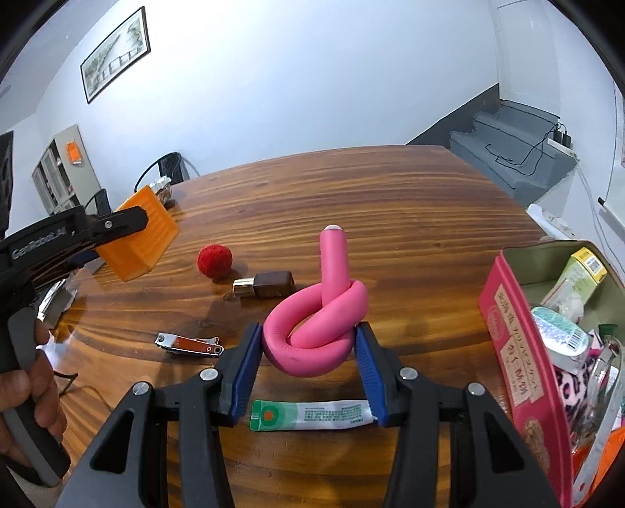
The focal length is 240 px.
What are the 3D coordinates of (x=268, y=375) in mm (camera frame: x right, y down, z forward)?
(-30, 85, 173)

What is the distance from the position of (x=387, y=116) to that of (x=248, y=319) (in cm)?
175.3

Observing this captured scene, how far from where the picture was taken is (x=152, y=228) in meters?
0.158

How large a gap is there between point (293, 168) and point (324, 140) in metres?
1.307

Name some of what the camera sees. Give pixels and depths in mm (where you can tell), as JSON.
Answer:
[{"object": "red tin", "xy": [519, 351]}, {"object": "knotted pink foam roller", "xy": [318, 324], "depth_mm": 109}]

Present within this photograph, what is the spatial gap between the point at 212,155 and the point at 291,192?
5.834ft

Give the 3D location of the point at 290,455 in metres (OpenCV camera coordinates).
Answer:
(-0.011, 0.124, 0.122)

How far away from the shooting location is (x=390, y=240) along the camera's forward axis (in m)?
0.270

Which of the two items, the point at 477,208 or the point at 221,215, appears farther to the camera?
the point at 221,215

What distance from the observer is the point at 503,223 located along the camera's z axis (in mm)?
256

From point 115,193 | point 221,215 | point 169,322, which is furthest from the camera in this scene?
point 115,193

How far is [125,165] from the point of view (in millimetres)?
1900

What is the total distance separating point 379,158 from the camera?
1.627 ft

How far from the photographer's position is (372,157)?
506 millimetres

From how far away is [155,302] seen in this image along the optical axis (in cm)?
26.3

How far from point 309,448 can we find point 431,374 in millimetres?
100

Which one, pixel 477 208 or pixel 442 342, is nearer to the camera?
pixel 442 342

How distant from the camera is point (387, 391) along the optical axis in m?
0.067
